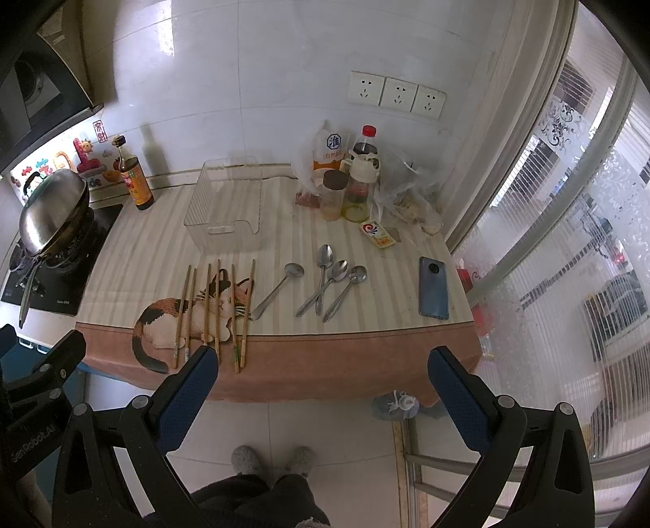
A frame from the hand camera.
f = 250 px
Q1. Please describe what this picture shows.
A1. The picture shows a kitchen counter beside a window, with a stove and covered pan on the left, and chopsticks, spoons, a phone, a clear basket, and several bottles and jars on a striped cloth, while two dark gripper arms extend into the foreground.

Q2. how far is it the spot at pixel (165, 236) to the phone near (434, 287)
Report lengths in inches. Leave out the unit.
A2. 26.2

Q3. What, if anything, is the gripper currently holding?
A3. Nothing.

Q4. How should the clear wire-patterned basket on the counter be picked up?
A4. Grasp it gently by its rim and lift it evenly so that it does not tip.

